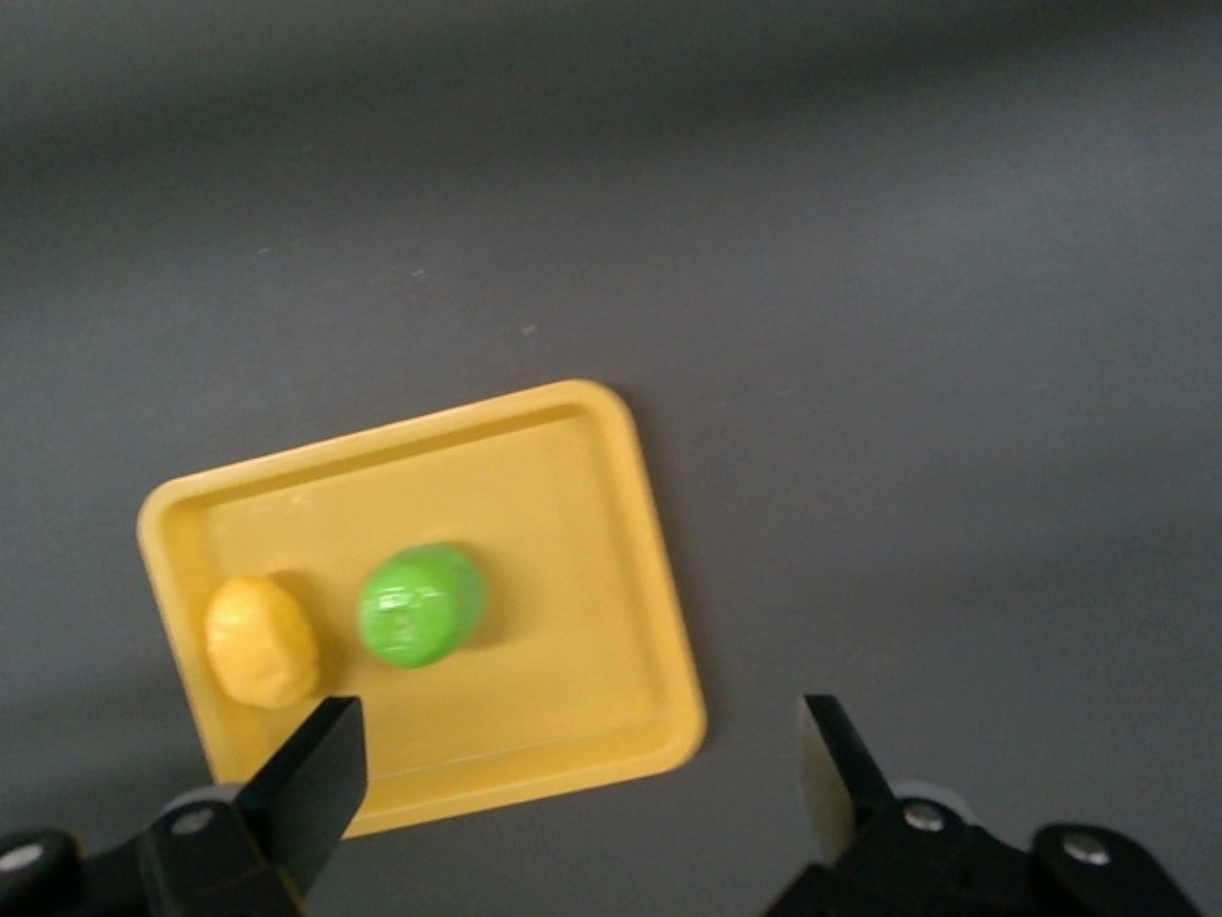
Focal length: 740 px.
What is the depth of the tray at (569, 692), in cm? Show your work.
True size ≈ 26.1 cm
Edges: (373, 430), (468, 810)
Apparent size = √((468 − 373)² + (810 − 430)²) = 392 px
Depth = focal length × true size / apparent size = 740 × 26.1 / 392 = 49.3 cm
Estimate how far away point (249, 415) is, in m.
0.495
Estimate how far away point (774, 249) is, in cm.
47.2
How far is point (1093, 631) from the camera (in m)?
0.491
